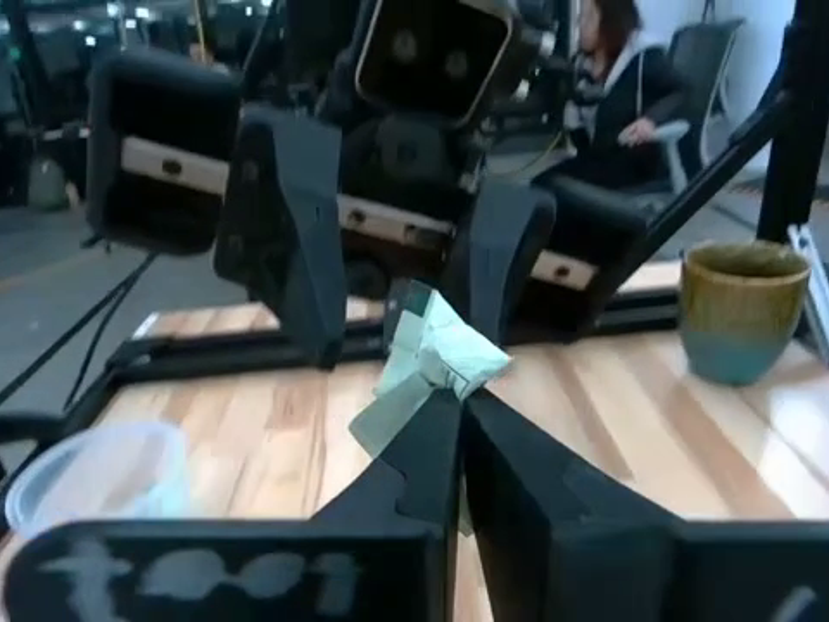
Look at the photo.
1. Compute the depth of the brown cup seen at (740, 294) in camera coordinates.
Approx. 46.1 cm
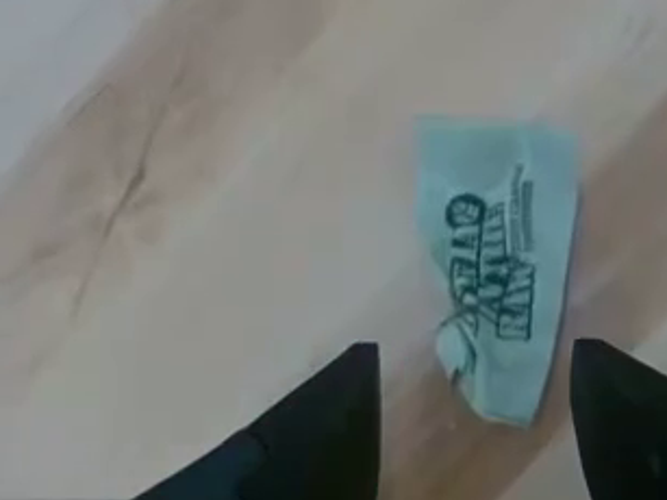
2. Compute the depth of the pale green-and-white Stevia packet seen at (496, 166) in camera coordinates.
Approx. 13.8 cm
